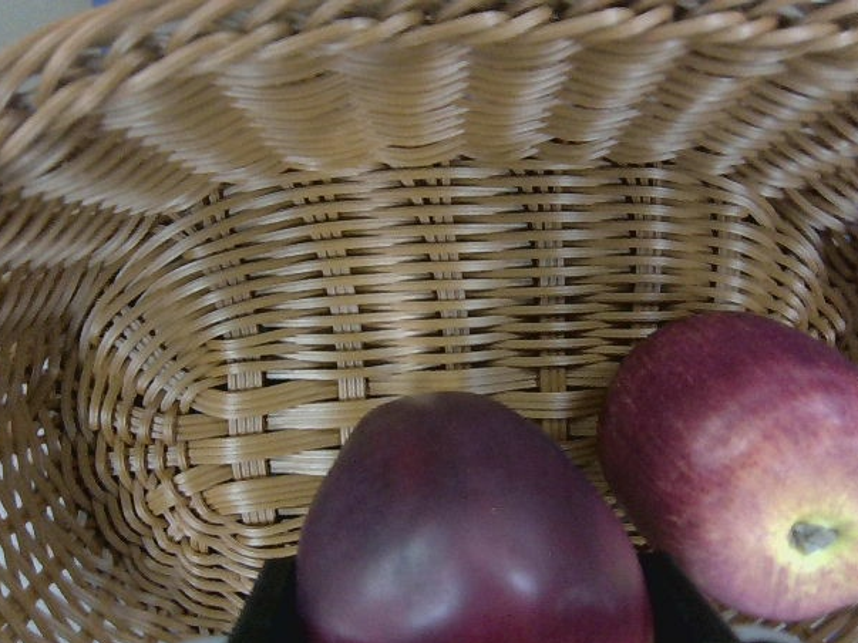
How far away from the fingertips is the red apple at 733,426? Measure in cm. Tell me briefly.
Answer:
7.6 cm from the fingertips.
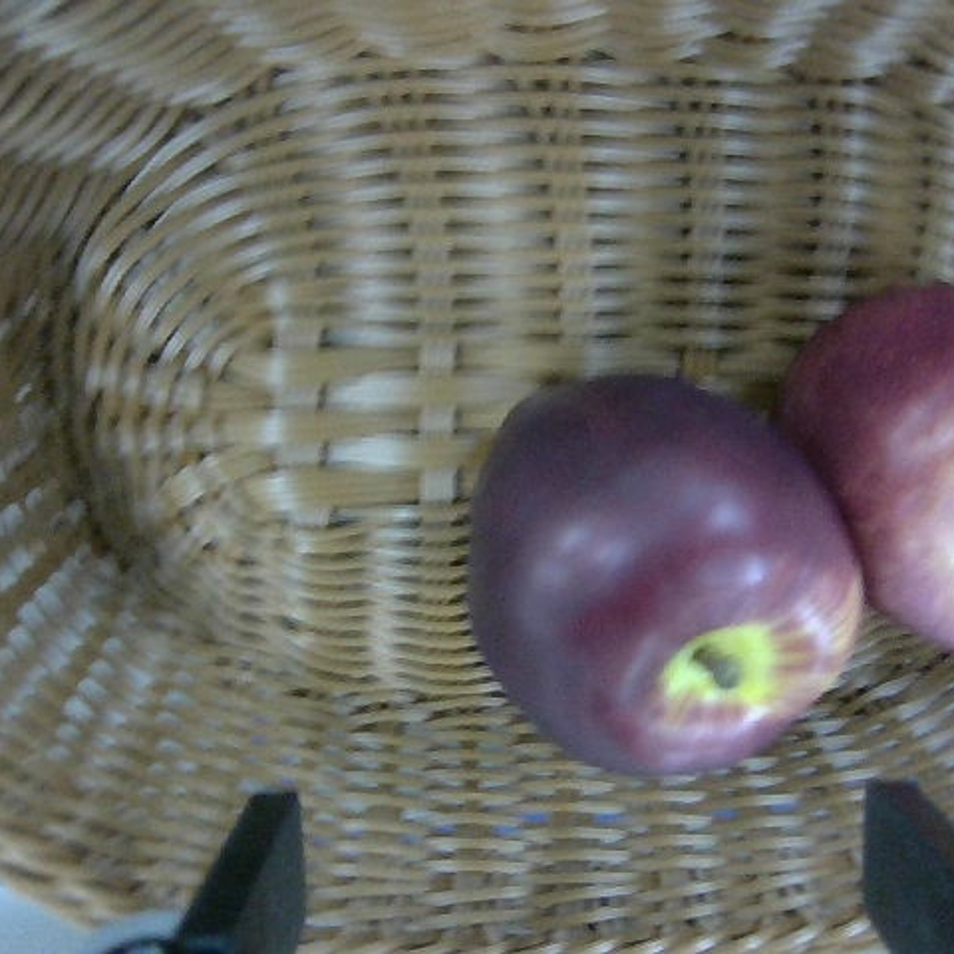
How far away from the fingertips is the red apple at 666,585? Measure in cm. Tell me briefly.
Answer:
4.2 cm from the fingertips.
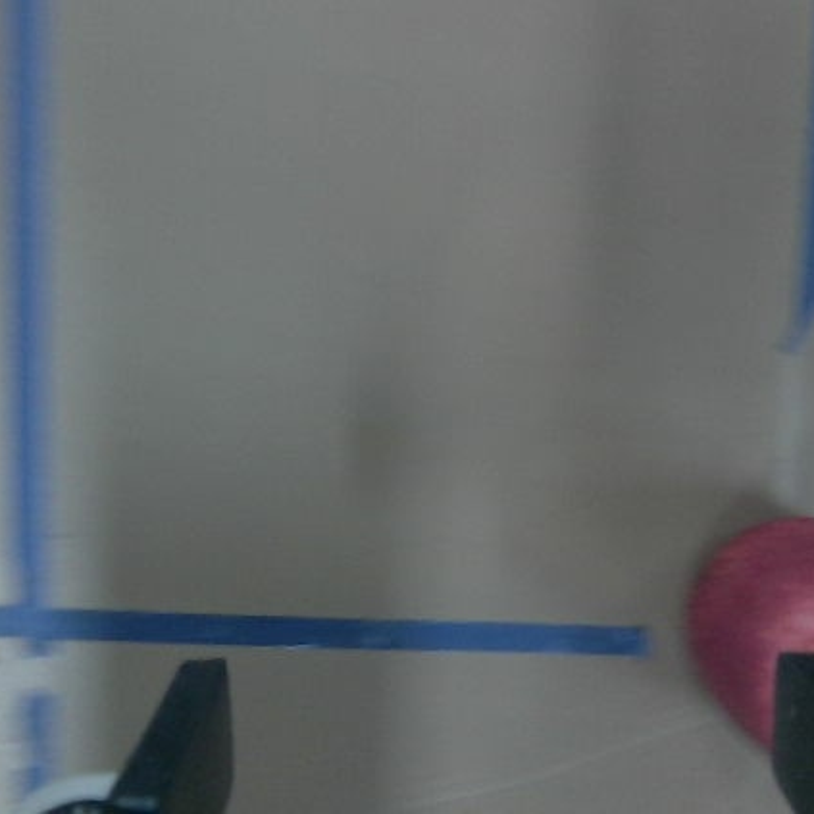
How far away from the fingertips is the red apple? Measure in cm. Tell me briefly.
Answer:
15.8 cm from the fingertips.
